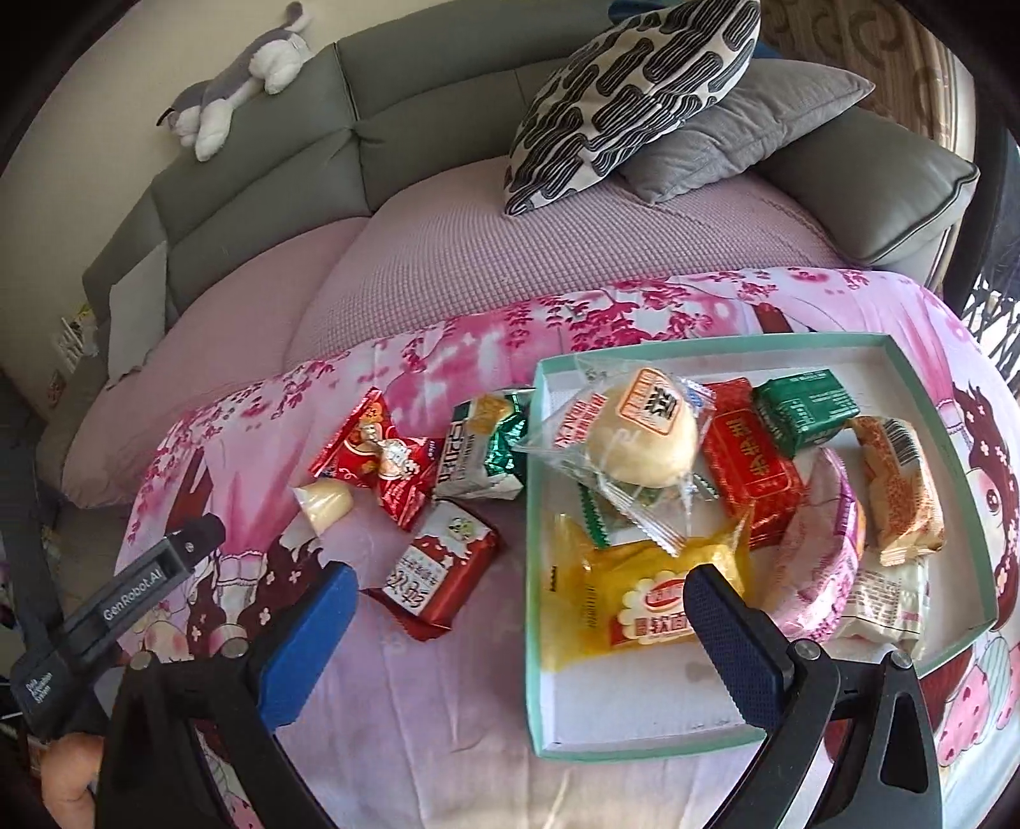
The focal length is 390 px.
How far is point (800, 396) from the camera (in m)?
0.185
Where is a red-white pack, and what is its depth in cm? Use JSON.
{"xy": [440, 571], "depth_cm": 19.9}
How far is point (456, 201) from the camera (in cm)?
50.1
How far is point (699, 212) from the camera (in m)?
0.348
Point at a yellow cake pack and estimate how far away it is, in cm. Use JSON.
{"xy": [644, 613], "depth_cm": 13.9}
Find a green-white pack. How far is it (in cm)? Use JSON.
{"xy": [479, 456], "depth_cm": 21.4}
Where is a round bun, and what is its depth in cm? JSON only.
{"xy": [641, 434], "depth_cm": 16.0}
